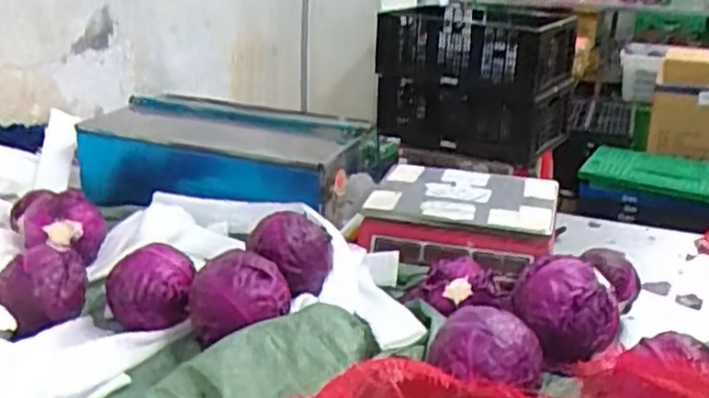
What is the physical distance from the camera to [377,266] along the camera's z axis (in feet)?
3.768

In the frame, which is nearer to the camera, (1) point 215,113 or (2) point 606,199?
(1) point 215,113

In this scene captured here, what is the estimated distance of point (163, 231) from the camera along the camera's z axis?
1282mm

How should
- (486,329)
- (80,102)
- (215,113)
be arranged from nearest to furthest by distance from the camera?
1. (486,329)
2. (215,113)
3. (80,102)

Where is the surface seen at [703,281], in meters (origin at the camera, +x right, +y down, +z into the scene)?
(0.573, 0.136, 1.168)

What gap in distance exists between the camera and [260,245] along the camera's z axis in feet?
3.448

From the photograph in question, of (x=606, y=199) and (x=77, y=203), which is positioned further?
(x=606, y=199)

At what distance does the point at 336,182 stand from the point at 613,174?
5.760 feet

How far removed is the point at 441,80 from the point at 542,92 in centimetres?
39.6

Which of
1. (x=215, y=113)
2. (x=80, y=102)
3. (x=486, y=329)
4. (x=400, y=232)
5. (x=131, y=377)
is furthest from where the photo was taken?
(x=80, y=102)

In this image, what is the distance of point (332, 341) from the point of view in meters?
0.887

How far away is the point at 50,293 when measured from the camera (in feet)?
3.233

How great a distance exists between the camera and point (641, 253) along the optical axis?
4.084ft

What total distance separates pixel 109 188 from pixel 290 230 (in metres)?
0.639

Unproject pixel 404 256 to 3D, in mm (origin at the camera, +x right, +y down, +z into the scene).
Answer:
(80, 92, 1145)

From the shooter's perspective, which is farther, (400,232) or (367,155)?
(367,155)

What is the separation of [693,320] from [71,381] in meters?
0.891

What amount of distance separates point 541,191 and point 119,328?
2.251 ft

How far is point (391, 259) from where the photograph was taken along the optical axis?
113.4 cm

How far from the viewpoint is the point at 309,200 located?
1203mm

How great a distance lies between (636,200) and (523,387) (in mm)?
2119

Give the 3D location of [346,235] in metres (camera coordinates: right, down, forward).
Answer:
(-0.013, 0.060, 1.186)

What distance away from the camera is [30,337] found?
906mm
